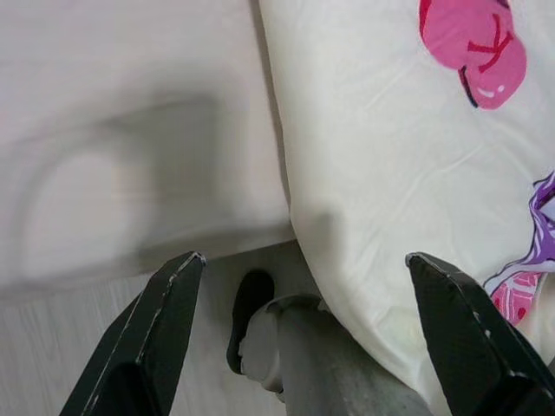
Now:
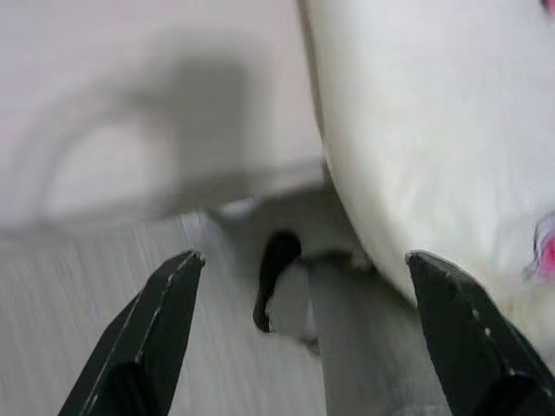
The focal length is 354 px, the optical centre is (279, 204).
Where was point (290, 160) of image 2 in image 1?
[257, 222]
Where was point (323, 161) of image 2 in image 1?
[289, 222]
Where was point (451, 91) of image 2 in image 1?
[400, 167]
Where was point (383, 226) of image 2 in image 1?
[343, 288]
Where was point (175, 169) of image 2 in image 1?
[148, 231]
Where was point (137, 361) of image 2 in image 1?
on the gripper
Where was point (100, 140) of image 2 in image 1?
[75, 204]
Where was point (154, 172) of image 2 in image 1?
[127, 234]
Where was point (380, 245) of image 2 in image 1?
[340, 305]
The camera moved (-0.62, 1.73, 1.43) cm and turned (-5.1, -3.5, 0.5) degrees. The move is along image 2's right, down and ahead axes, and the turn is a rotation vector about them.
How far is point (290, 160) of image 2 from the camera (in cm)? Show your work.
Same point in image 1: (257, 222)
Lens distortion: small
Without the rotation = (257, 222) rotated by (5.1, 3.5, -0.5) degrees = (279, 191)
Disparity in y = 191 - 160 = 31 px
Pixels from centre = 191 - 204 = -13 px
Depth = (focal length * move down - pixels from centre * move ahead) / disparity = (354 * 1.73 - (-13) * 1.43) / 31 = (612.42 - (-18.59)) / 31 = 631.01 / 31 = 20.4 cm
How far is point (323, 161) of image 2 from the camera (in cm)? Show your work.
Same point in image 1: (289, 222)
Lens distortion: small
Without the rotation = (289, 222) rotated by (5.1, 3.5, -0.5) degrees = (311, 190)
Disparity in y = 190 - 161 = 29 px
Pixels from centre = 190 - 204 = -14 px
Depth = (focal length * move down - pixels from centre * move ahead) / disparity = (354 * 1.73 - (-14) * 1.43) / 29 = (612.42 - (-20.02)) / 29 = 632.44 / 29 = 21.8 cm
